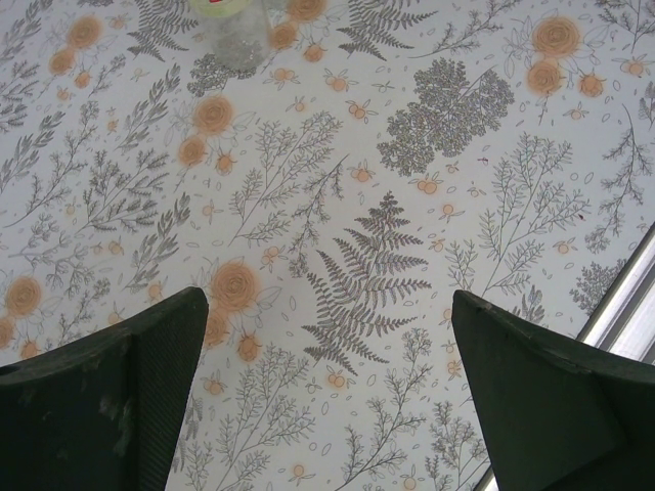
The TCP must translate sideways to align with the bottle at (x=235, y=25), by 3 in to the left.
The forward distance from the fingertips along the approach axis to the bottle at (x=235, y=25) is 11 in.
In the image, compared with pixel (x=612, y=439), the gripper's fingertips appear higher.
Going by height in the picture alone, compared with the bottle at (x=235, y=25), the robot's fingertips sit lower.
